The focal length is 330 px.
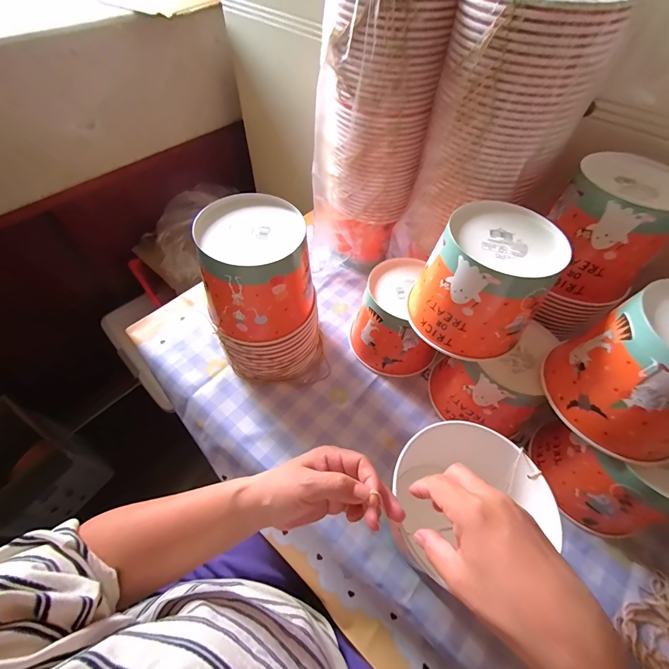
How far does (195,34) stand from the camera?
0.920 metres

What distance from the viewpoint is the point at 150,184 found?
3.076 ft

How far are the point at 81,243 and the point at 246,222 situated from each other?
0.726m

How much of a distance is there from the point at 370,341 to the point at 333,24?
42.4cm

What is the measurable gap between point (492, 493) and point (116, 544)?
13.08 inches

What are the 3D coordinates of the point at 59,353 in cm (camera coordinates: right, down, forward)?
(-83.2, 5.8, 98.7)

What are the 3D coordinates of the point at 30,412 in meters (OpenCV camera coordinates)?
(-0.943, 0.243, 1.013)

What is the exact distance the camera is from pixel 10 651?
0.189 m

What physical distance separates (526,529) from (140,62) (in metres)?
1.249

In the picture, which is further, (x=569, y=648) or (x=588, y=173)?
(x=588, y=173)

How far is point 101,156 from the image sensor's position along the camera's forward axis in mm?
1088

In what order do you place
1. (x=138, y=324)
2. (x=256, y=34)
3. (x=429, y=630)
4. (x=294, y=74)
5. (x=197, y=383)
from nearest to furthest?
(x=429, y=630)
(x=197, y=383)
(x=138, y=324)
(x=256, y=34)
(x=294, y=74)

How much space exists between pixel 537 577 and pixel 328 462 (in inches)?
6.82

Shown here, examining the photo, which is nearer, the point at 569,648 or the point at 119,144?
the point at 569,648

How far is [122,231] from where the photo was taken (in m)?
0.955

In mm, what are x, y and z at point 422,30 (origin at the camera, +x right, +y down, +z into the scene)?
(103, -357, 383)

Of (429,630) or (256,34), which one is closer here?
(429,630)

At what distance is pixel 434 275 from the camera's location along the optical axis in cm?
39.9

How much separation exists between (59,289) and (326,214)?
2.633ft

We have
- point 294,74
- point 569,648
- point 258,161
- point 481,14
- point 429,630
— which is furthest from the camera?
point 258,161

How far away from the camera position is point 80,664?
19.2cm

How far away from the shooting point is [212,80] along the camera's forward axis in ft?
3.575

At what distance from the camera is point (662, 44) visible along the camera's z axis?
90.2cm
